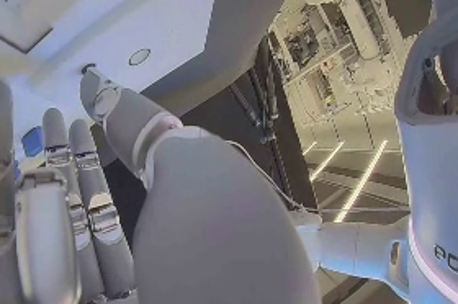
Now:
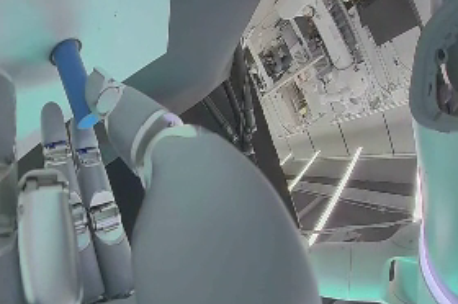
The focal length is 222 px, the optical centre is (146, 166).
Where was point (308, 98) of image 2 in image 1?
[334, 87]
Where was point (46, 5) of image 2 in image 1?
[133, 27]
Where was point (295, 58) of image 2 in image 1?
[321, 44]
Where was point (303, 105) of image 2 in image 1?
[328, 93]
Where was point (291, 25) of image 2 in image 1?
[318, 10]
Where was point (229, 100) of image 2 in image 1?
[254, 87]
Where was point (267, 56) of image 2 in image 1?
[293, 41]
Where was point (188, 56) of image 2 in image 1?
[220, 52]
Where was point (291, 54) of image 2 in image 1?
[318, 41]
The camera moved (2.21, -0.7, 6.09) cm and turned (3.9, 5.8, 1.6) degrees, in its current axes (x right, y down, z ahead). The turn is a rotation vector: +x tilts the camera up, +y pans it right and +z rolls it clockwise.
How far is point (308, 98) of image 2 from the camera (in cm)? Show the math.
Same point in image 1: (334, 87)
Lens distortion: too large to triangulate
Depth by eye ~ 294.2 cm
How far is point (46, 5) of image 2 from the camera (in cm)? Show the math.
Same point in image 1: (133, 27)
Lens distortion: too large to triangulate
Depth by eye ~ 9.2 cm
